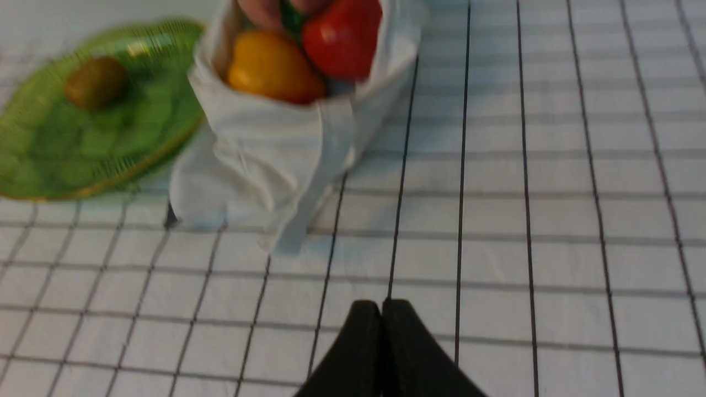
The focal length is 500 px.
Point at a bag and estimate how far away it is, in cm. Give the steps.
Position in the image: (261, 163)
Edge pixels: (191, 84), (374, 133)
Span in pixels = √((374 - 191)² + (133 - 84)²) = 189 px
True span ≈ 15.5 cm
Depth = focal length · true span / span in pixels = 500 · 15.5 / 189 = 41.0 cm
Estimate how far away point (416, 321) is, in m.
0.102
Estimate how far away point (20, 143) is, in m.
0.502
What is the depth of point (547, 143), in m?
0.410
